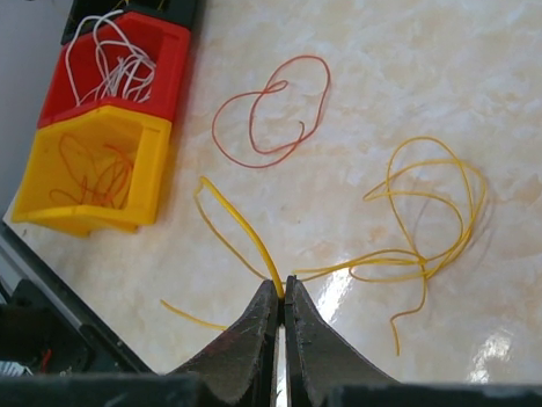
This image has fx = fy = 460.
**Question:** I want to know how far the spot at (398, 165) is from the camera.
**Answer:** Around 362 mm

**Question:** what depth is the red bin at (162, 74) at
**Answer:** Around 523 mm

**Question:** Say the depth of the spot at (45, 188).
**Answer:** Around 555 mm

